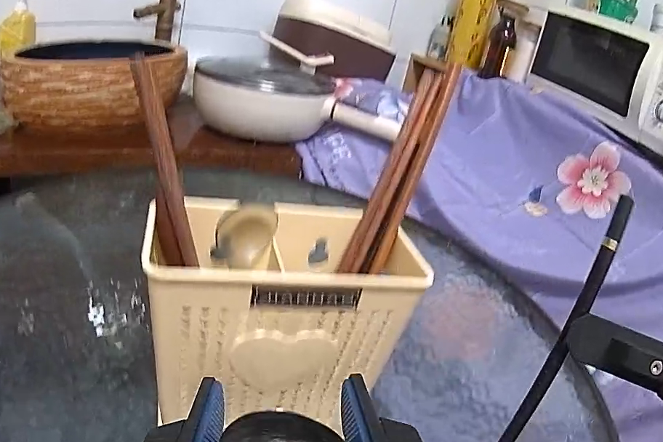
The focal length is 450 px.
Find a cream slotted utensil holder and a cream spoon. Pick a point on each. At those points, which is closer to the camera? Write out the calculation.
Cream slotted utensil holder: pixel (286, 322), depth ≈ 21.6 cm
Cream spoon: pixel (246, 235), depth ≈ 25.9 cm
Depths: 21.6 < 25.9
Closer to the camera: cream slotted utensil holder
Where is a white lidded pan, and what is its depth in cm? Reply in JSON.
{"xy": [264, 97], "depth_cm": 73.6}
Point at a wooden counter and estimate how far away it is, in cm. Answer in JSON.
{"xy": [83, 155], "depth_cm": 66.7}
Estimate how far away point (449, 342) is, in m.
0.44
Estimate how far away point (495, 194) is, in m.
0.79
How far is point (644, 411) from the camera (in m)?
0.51
